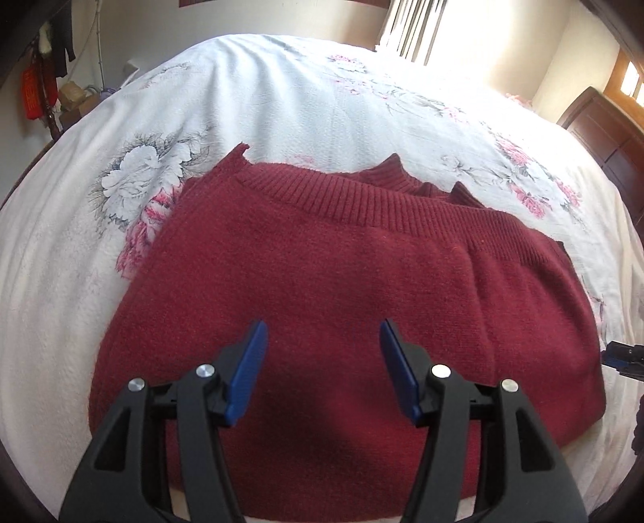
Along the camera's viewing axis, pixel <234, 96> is 364 mm out.
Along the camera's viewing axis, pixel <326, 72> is 512 mm out.
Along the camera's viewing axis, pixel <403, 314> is 154 mm out.
